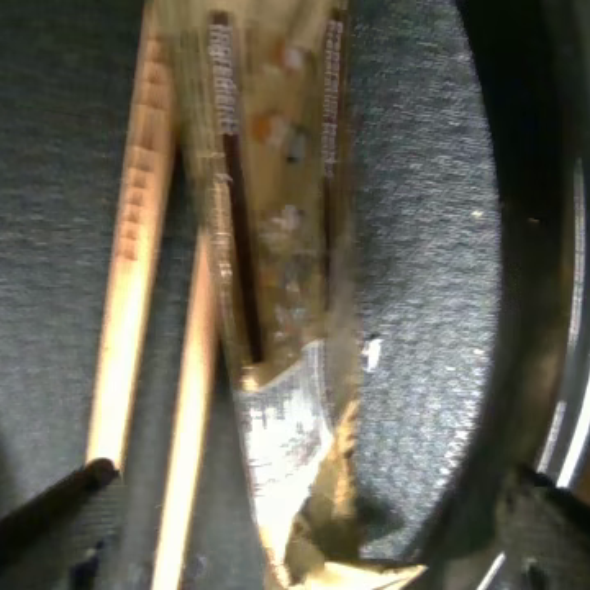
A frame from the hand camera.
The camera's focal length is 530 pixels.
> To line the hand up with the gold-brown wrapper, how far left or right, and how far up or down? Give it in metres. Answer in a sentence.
Shift it 0.009 m left and 0.067 m up.
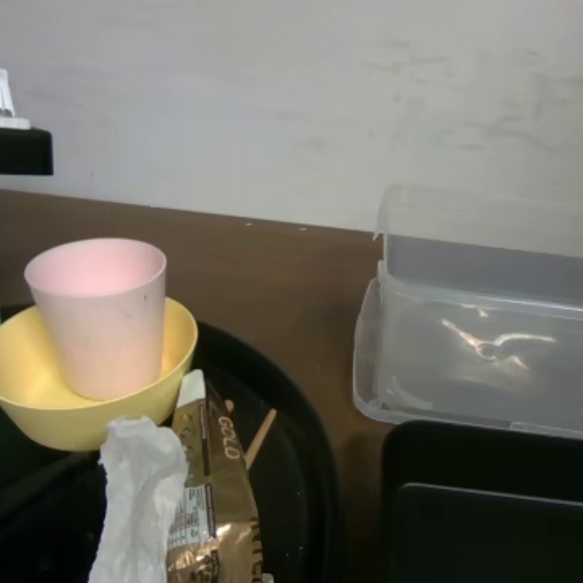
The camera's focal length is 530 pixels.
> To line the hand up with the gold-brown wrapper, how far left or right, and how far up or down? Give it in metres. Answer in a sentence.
Shift it 0.059 m left and 0.115 m down.
